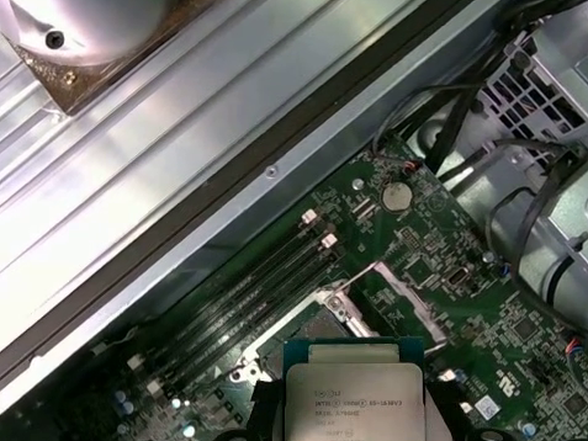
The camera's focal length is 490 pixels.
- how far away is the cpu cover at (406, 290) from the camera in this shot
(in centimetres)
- 31.7cm.
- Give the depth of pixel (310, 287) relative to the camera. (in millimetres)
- 331mm.
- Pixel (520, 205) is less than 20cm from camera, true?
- No.
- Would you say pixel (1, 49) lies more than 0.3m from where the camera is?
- Yes.
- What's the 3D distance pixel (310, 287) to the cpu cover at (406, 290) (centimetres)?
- 6.4cm.
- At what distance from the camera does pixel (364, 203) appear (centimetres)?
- 33.2cm.
